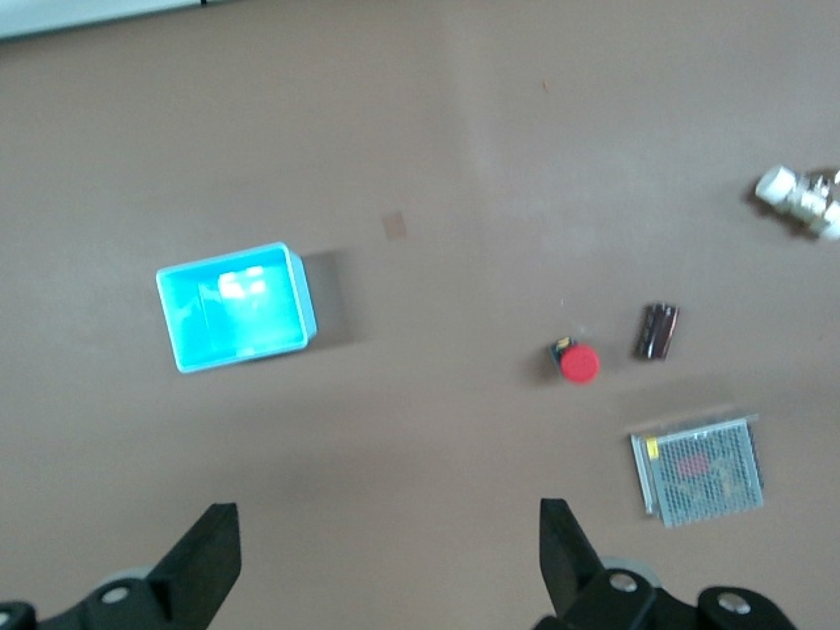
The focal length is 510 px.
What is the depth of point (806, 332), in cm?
56.9
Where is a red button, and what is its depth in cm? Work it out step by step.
Location: (579, 361)
Endpoints: (580, 344), (580, 383)
Span in the image = 383 - 344 = 39 px
Actual span ≈ 3.9 cm
Depth = focal length * actual span / span in the image = 510 * 3.9 / 39 = 51.0 cm
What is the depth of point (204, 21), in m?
0.580
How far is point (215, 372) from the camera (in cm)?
60.2
